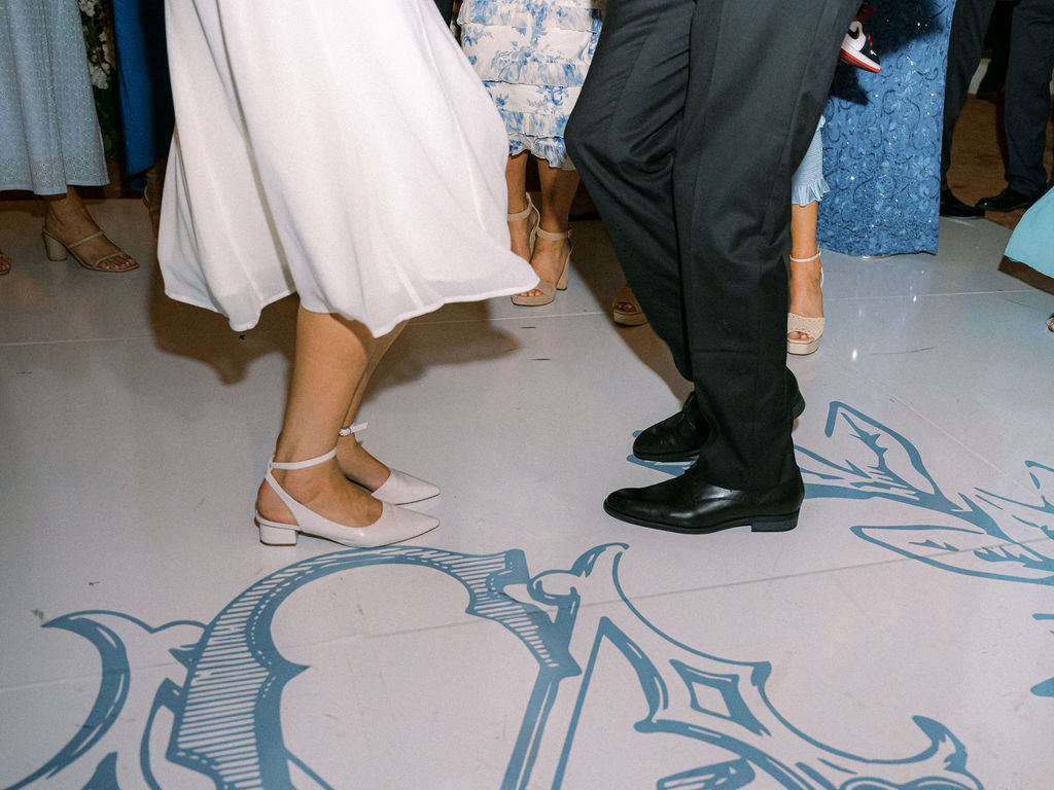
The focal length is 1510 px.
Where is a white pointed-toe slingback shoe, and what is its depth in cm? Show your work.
Position in the image: (332, 530)
Edge pixels: (258, 511), (437, 526)
Size in pixels = sqrt((437 - 258)**2 + (526 - 511)**2) = 180 px
Physical size ~ 25.7 cm
Distance = focal length * physical size / size in pixels = 1510 * 25.7 / 180 = 215.6 cm
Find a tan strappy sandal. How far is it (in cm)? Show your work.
Position in the image: (804, 323)
Edge pixels: (802, 355), (808, 258)
Size in pixels = sqrt((808 - 802)**2 + (355 - 258)**2) = 97 px
Physical size ~ 18.4 cm
Distance = focal length * physical size / size in pixels = 1510 * 18.4 / 97 = 286.4 cm
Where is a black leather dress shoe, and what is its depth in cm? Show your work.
Position in the image: (707, 507)
Edge pixels: (604, 505), (800, 507)
Size in pixels = sqrt((800 - 604)**2 + (507 - 505)**2) = 196 px
Physical size ~ 29.0 cm
Distance = focal length * physical size / size in pixels = 1510 * 29.0 / 196 = 223.4 cm
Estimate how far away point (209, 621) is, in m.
2.010
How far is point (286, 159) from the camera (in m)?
1.918
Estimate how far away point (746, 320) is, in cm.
211.8
